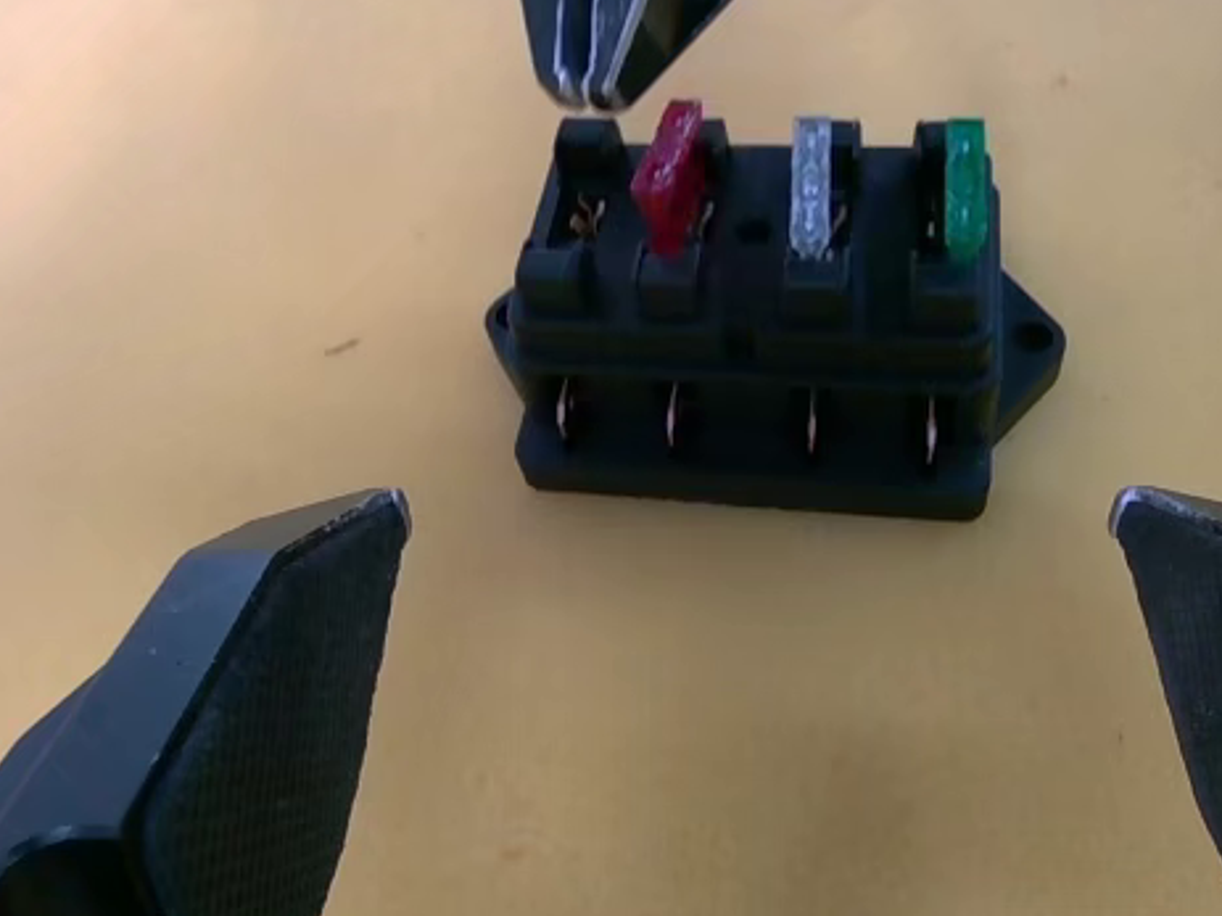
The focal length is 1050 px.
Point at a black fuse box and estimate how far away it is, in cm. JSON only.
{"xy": [735, 370], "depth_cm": 13.1}
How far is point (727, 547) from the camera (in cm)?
14.3
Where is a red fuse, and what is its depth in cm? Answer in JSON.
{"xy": [671, 180], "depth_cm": 12.8}
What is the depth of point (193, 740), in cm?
6.2
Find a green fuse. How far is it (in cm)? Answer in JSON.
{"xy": [964, 138], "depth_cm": 12.7}
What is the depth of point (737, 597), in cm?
13.8
